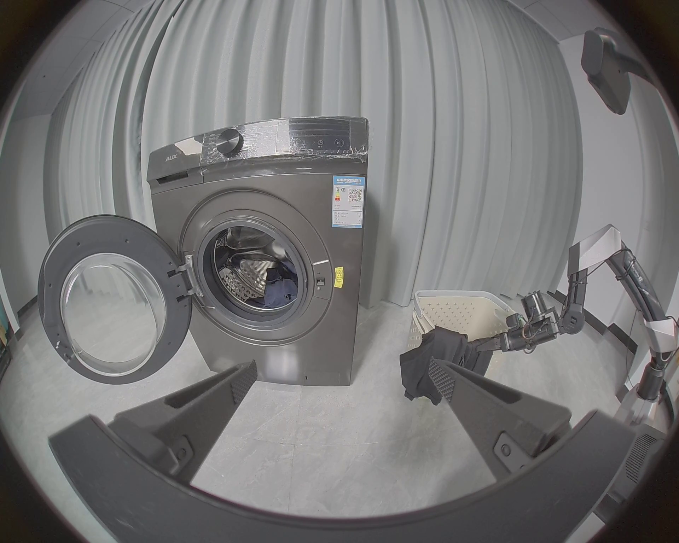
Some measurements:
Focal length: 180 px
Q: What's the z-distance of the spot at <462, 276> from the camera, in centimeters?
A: Around 108 cm.
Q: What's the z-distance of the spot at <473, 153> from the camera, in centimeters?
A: Around 80 cm.
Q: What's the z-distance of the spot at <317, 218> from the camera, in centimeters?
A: Around 39 cm.
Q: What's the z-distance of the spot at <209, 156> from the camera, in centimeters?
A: Around 32 cm.
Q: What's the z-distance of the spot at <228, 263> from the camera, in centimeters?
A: Around 75 cm.
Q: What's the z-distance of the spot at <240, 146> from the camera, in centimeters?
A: Around 31 cm.
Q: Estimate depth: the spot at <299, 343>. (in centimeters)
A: Around 53 cm.
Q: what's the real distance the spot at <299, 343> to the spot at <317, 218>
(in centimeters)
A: Around 37 cm.
